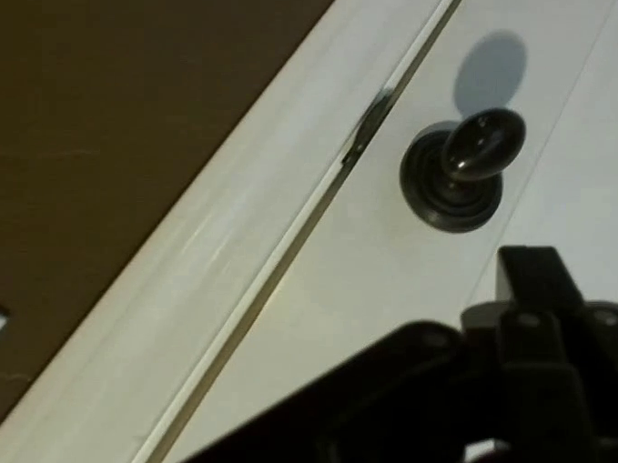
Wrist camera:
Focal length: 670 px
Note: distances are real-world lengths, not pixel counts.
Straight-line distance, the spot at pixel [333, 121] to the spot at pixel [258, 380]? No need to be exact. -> about 16 cm
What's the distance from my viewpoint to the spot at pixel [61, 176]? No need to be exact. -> about 38 cm
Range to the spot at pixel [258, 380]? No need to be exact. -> about 36 cm
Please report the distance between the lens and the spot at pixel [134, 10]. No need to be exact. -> about 42 cm
